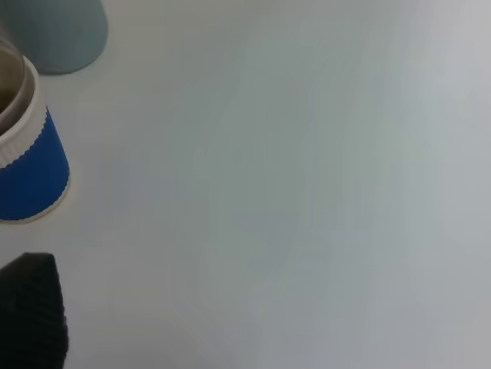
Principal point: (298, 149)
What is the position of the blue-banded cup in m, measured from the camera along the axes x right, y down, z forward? (-0.147, 0.003, 0.327)
